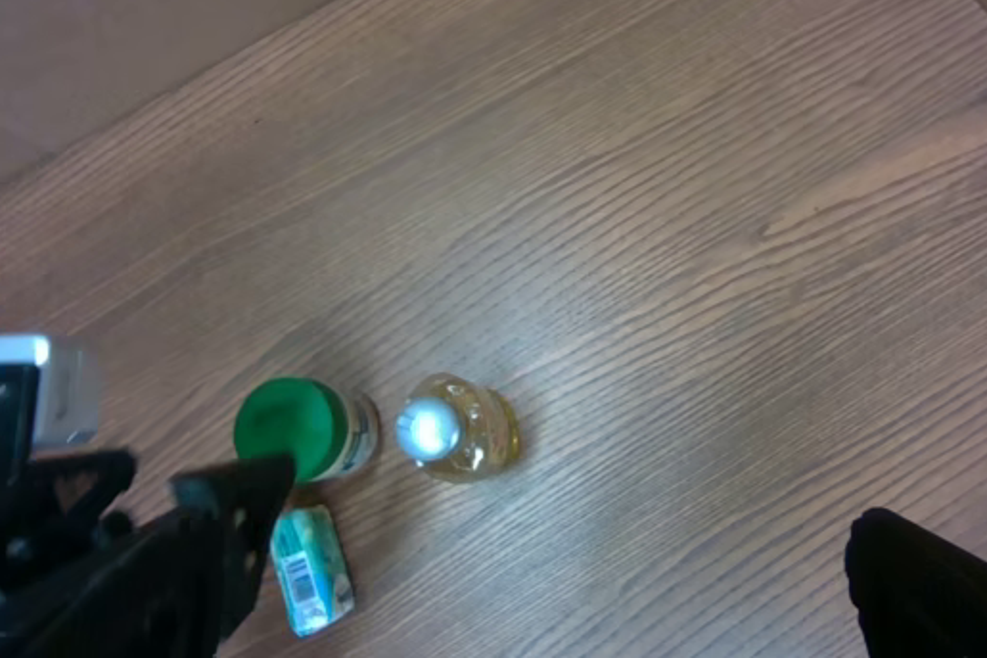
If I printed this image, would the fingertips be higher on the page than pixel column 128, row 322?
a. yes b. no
b
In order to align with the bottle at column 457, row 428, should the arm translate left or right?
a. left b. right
a
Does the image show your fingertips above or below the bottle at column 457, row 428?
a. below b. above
a
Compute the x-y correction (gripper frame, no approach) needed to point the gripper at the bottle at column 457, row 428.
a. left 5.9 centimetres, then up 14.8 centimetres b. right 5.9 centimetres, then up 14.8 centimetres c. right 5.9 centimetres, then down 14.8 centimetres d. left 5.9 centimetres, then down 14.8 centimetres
d
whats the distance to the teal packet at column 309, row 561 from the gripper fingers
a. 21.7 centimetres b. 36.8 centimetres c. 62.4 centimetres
b
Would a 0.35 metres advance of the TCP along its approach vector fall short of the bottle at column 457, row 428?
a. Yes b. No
b
